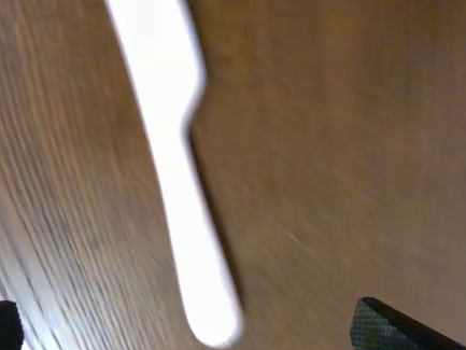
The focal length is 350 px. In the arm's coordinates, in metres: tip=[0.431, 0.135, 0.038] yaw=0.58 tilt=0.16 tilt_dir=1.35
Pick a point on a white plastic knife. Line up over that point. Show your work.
White plastic knife: pixel (153, 25)
Where the gripper would land: (174, 241)
Gap right in the image ~ -0.006 m
Gap up in the image ~ 0.077 m
Image right, in the arm's axes = (cos(yaw), sin(yaw)) = (cos(0.58), sin(0.58)) = (0.836, 0.548)
Image up, in the arm's axes = (-sin(yaw), cos(yaw)) = (-0.548, 0.836)
Move = gap right * image right + gap up * image up = -0.006 * (0.836, 0.548) + 0.077 * (-0.548, 0.836) = (-0.047, 0.061) m
Goal = tip + move = (0.431, 0.135) + (-0.047, 0.061) = (0.384, 0.196) m
Length of the move = sqrt((-0.047)**2 + 0.061**2) = 0.077 m
Lined up before the move (within 0.02 m)? 0.077 >= 0.02, so no
